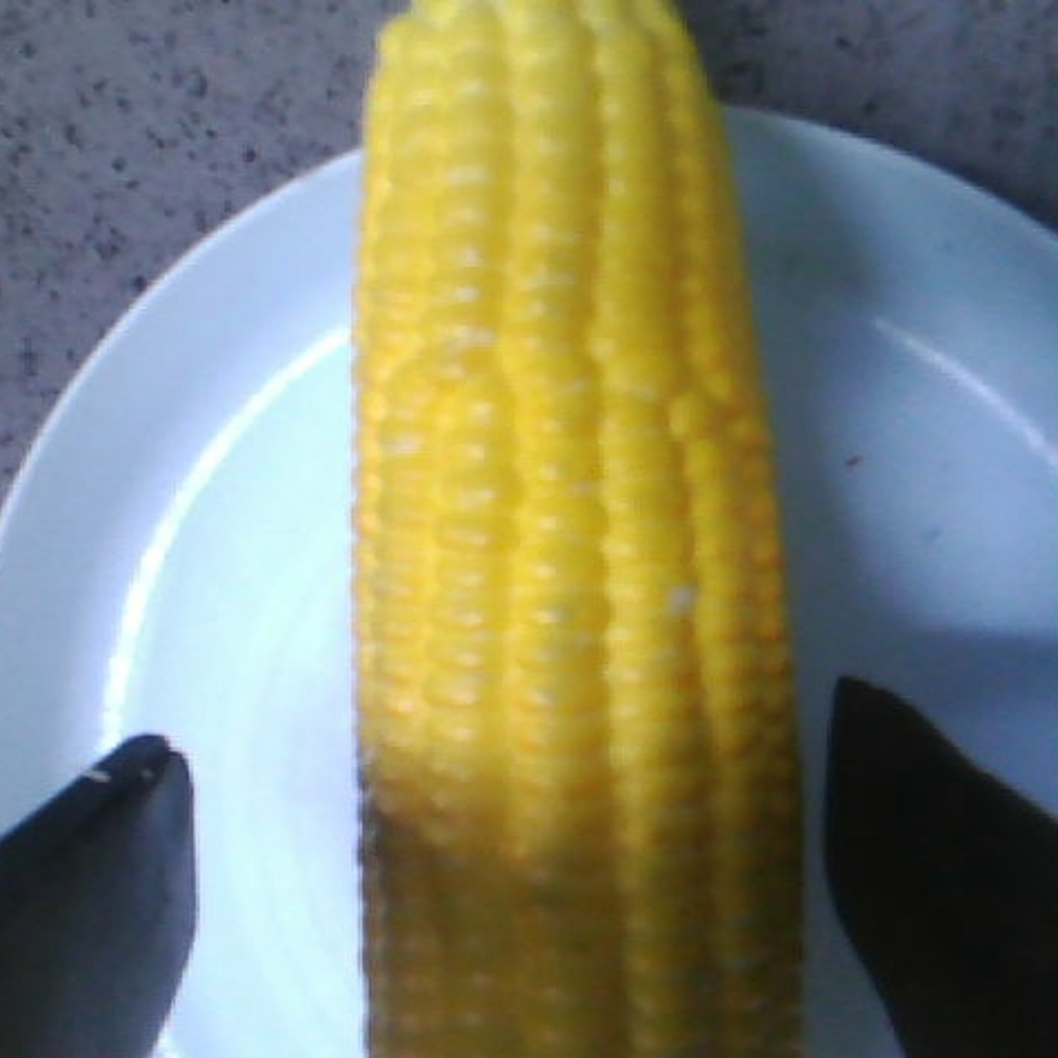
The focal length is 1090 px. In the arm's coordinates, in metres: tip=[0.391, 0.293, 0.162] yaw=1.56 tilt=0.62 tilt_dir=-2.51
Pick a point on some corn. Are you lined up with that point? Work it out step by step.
Corn: at (579, 765)
Going straight down, the gripper lands at: (523, 807)
Error right in the image ≈ 0.012 m
Error up in the image ≈ 0.007 m
Image right, in the arm's axes = (cos(yaw), sin(yaw)) = (cos(1.56), sin(1.56)) = (0.011, 1.000)
Image up, in the arm's axes = (-sin(yaw), cos(yaw)) = (-1.000, 0.011)
Move = error right * image right + error up * image up = 0.012 * (0.011, 1.000) + 0.007 * (-1.000, 0.011) = (-0.007, 0.012) m
Target = tip + move = (0.391, 0.293) + (-0.007, 0.012) = (0.384, 0.305) m
Distance to move = sqrt((-0.007)^2 + 0.012^2) = 0.014 m
Lined up (within 0.02 m)? 0.014 < 0.02, so yes
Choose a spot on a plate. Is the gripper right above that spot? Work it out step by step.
Plate: at (994, 421)
Going straight down, the gripper lands at: (523, 807)
Error right in the image ≈ 0.049 m
Error up in the image ≈ 0.042 m
Image right, in the arm's axes = (cos(yaw), sin(yaw)) = (cos(1.56), sin(1.56)) = (0.011, 1.000)
Image up, in the arm's axes = (-sin(yaw), cos(yaw)) = (-1.000, 0.011)
Move = error right * image right + error up * image up = 0.049 * (0.011, 1.000) + 0.042 * (-1.000, 0.011) = (-0.041, 0.049) m
Target = tip + move = (0.391, 0.293) + (-0.041, 0.049) = (0.350, 0.342) m
Distance to move = sqrt((-0.041)^2 + 0.049^2) = 0.064 m
Lined up (within 0.02 m)? 0.064 >= 0.02, so no
